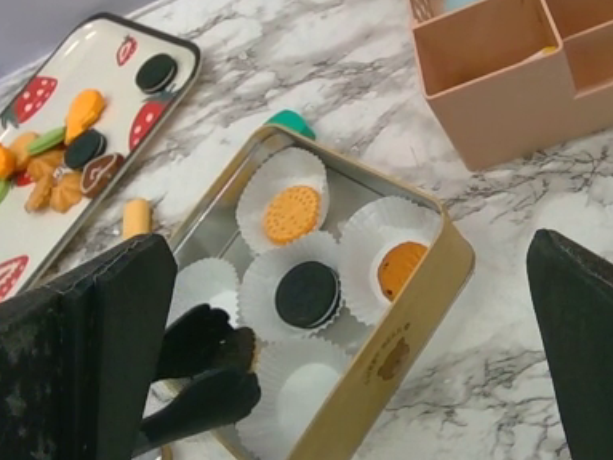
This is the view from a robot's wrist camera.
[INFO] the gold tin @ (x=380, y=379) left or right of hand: right
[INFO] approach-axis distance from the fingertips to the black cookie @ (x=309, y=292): 12.7 cm
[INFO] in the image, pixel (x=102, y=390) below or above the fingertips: below
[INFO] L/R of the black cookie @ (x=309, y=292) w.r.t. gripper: left
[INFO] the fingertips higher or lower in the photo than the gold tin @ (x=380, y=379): higher
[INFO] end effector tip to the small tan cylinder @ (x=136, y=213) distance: 43.5 cm
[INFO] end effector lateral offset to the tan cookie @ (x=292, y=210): left by 4.9 cm
